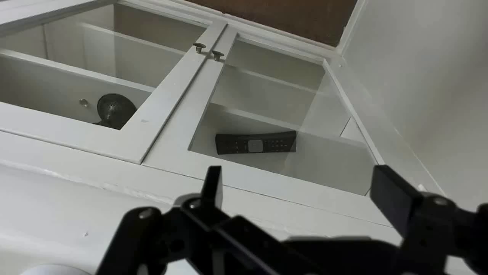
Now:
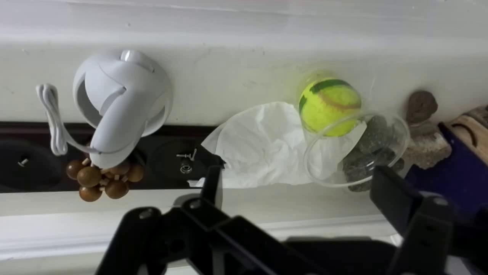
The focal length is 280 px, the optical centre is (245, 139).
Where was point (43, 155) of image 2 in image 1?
out of view
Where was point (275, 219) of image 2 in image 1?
out of view
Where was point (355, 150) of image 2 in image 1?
out of view
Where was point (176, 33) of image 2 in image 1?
hidden
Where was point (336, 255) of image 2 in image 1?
on the gripper
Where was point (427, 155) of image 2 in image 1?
out of view
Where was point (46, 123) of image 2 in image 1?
out of view
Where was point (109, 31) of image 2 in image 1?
[53, 251]
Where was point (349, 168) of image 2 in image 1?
out of view
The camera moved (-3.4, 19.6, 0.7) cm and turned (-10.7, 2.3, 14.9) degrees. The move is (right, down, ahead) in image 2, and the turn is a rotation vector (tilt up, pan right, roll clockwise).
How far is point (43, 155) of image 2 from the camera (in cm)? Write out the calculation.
Match in image 1: out of view, so can't triangulate
Estimated depth ≈ 32.9 cm
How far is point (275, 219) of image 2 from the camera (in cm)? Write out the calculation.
Match in image 1: out of view, so can't triangulate
Estimated depth ≈ 45.2 cm
